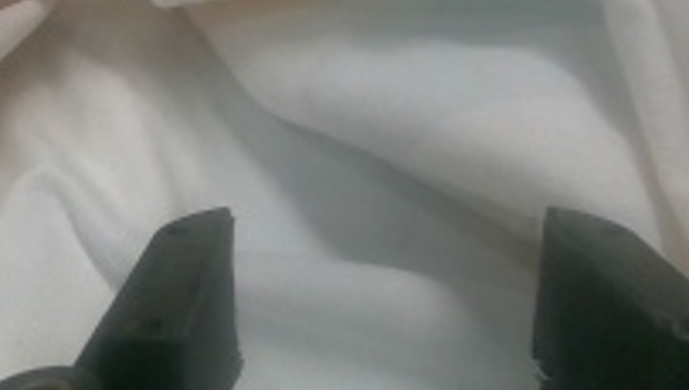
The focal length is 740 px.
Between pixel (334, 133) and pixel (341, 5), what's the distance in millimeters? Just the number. 34
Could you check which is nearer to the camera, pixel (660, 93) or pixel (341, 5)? pixel (660, 93)
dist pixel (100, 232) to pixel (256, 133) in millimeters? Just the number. 53
